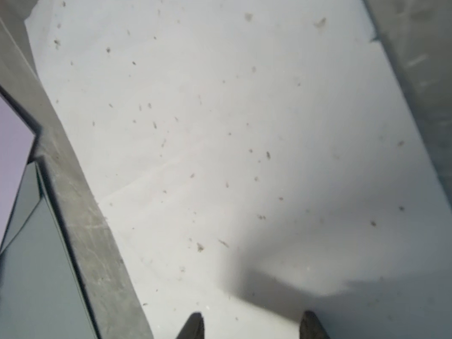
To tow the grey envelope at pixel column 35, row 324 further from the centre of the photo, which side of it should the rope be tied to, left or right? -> left
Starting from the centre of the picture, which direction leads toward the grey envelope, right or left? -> left
